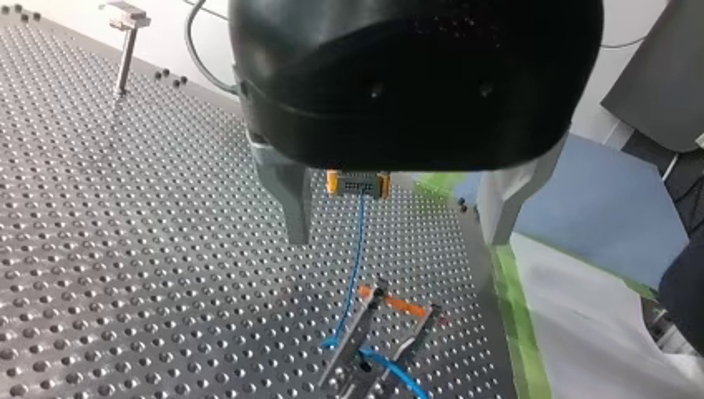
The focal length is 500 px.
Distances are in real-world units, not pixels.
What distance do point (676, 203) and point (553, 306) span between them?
2.341 ft

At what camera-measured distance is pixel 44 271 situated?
0.363 m

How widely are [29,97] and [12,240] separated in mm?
266

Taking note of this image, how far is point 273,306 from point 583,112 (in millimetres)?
1251

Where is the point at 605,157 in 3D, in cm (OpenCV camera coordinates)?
(59.0, -13.9, 120.8)

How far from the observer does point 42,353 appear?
0.308m

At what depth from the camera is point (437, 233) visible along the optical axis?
709 millimetres

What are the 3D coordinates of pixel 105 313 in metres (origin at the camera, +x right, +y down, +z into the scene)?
(-0.176, 0.069, 0.354)

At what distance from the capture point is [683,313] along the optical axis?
2.584 feet

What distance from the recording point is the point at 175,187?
1.746 ft

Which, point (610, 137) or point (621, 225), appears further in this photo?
point (610, 137)

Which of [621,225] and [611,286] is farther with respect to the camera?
[621,225]

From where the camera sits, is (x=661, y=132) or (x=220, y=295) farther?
(x=661, y=132)

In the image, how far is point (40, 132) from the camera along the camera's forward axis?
20.23 inches

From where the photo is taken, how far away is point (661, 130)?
4.015 feet

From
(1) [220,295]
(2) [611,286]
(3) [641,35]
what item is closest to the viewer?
(1) [220,295]

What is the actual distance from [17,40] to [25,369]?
569mm

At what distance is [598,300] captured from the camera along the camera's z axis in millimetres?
773

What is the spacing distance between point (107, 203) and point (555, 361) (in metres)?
0.483

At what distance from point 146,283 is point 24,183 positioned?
152 millimetres

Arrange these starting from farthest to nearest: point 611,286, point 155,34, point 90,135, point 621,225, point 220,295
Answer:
point 155,34 > point 621,225 > point 611,286 > point 90,135 > point 220,295

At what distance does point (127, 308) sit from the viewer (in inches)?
14.41

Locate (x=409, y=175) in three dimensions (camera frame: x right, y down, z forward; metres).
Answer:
(0.090, -0.069, 0.876)
